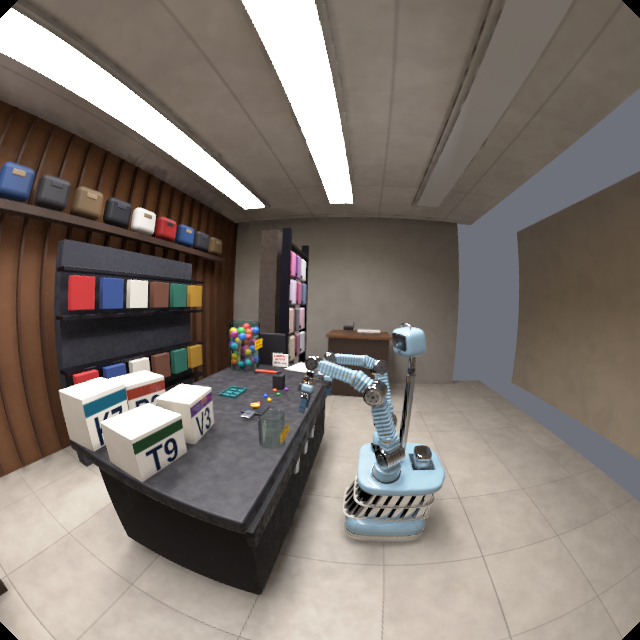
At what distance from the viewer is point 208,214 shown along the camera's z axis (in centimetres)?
390.5

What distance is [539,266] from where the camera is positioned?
3.392 m

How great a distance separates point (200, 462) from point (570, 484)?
2.711m

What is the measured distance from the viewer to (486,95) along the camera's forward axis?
1.109m

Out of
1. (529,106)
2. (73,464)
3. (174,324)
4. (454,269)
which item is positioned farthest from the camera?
(454,269)

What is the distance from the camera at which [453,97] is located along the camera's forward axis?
4.300 ft

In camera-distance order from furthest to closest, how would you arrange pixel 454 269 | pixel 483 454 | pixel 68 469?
1. pixel 454 269
2. pixel 483 454
3. pixel 68 469

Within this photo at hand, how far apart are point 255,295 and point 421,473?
4362 millimetres

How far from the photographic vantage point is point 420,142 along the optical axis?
2036 millimetres

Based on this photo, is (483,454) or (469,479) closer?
(469,479)

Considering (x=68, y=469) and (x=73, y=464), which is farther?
(x=73, y=464)

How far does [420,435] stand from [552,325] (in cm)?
286.8

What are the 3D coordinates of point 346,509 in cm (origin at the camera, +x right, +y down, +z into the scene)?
(15.9, 113.8, 130.5)

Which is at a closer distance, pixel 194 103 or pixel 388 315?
pixel 194 103

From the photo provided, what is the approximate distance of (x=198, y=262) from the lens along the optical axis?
372.6 cm

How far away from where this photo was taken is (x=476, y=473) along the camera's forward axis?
173.6 cm

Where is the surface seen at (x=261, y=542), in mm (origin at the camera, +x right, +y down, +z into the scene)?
(-243, 923, 809)

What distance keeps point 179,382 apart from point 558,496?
3798 millimetres

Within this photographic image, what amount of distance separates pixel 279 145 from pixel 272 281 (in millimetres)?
1527

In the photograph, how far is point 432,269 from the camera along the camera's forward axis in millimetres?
4382

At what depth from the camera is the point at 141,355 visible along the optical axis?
80.83 inches

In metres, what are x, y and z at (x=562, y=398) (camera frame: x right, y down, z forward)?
(3.551, 1.150, 2.606)

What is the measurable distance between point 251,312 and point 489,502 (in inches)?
185.18
